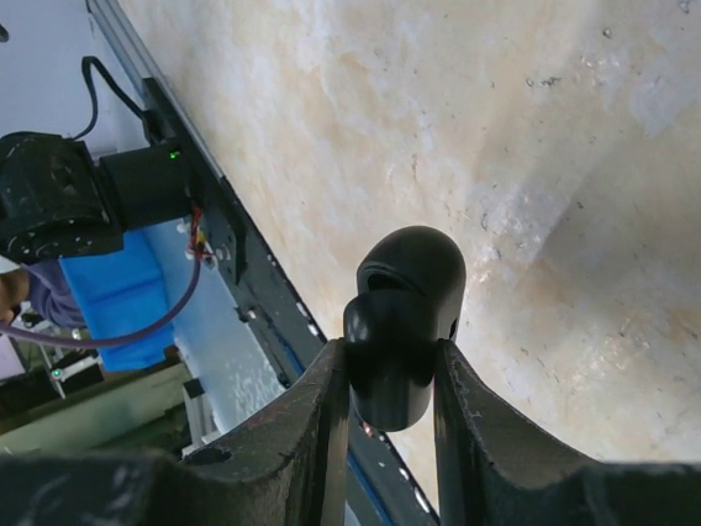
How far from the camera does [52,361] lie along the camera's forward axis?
11.000 ft

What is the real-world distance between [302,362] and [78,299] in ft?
1.606

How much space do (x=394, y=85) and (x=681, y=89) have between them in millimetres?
108

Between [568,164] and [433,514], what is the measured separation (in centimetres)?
22.5

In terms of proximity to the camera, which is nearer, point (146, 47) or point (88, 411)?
point (146, 47)

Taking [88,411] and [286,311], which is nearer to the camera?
[286,311]

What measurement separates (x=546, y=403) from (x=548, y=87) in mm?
105

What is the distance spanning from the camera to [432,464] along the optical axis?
273 mm

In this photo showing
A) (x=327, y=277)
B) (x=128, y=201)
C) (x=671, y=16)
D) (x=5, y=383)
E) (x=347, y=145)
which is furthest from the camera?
(x=5, y=383)

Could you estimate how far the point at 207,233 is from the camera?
48.2 cm

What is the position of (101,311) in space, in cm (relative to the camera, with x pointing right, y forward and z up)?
(-34.3, 78.1, -6.9)

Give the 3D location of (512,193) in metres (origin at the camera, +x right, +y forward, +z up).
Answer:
(0.050, 0.161, 0.021)

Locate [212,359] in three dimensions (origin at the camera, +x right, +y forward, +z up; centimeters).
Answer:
(-17.3, 69.8, -12.3)

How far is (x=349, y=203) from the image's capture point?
0.840 feet

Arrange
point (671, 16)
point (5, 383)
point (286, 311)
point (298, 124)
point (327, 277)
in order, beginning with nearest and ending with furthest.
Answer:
point (671, 16) < point (298, 124) < point (327, 277) < point (286, 311) < point (5, 383)

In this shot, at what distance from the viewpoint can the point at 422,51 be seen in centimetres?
17.7

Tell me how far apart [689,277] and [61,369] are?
3.660 m

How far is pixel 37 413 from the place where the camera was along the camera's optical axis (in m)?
4.021

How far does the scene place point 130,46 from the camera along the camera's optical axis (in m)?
0.540

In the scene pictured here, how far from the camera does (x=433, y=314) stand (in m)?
0.125

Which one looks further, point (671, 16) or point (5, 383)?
point (5, 383)

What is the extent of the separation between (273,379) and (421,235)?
36.4 cm

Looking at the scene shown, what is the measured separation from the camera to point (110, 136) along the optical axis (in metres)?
0.756
